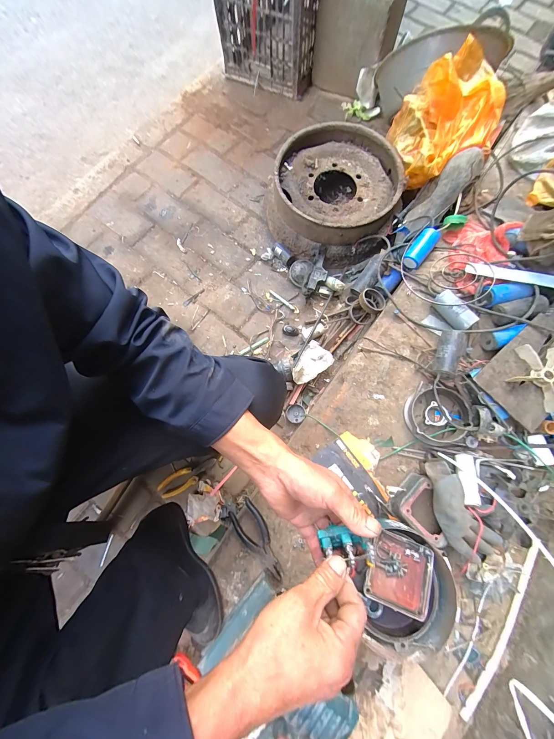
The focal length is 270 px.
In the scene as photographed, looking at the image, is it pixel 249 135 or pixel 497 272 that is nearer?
pixel 497 272

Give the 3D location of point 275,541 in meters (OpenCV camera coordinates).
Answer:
(-0.002, 0.363, 0.571)

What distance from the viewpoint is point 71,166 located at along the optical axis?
1388 millimetres

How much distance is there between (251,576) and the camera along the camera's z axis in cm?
55.6

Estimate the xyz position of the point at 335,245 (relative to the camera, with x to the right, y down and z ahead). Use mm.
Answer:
(190, -397, 867)

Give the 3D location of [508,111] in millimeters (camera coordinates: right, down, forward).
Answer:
(776, -865, 905)

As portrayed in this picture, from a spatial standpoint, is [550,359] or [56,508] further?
[550,359]

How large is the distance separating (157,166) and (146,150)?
126 mm

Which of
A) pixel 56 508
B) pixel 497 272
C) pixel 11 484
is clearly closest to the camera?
pixel 11 484

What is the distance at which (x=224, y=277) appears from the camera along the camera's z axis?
945mm

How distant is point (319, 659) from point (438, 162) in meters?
1.08

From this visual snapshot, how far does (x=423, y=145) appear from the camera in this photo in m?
0.79

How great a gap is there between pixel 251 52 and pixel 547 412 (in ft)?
5.77

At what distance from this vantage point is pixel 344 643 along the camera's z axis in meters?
0.22

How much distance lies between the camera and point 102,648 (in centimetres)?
33.0

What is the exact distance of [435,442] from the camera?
2.002ft

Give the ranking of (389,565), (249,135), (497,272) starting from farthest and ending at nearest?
(249,135) > (497,272) > (389,565)

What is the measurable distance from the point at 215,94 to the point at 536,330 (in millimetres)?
1631

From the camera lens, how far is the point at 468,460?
1.884ft

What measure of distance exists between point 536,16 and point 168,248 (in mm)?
1873

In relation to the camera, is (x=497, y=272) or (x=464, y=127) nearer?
(x=497, y=272)

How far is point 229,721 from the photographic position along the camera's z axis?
7.29 inches

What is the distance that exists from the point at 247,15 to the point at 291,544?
193.2 centimetres
